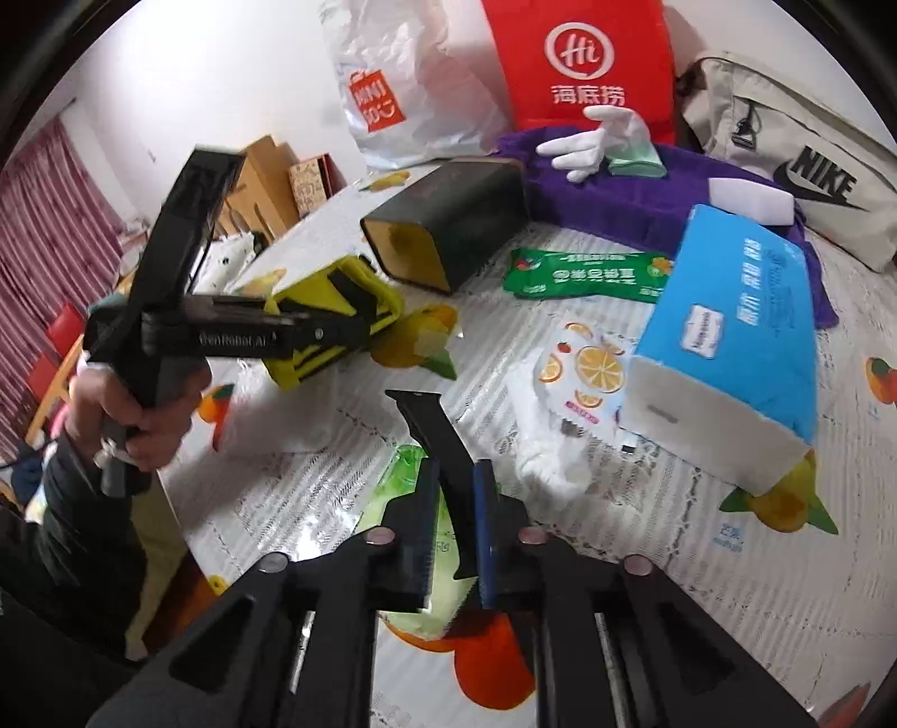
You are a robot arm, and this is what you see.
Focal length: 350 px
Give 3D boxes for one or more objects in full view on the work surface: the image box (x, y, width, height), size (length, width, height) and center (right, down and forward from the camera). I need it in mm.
white cloth: [505, 349, 86, 157], [74, 32, 22], [45, 29, 153] mm

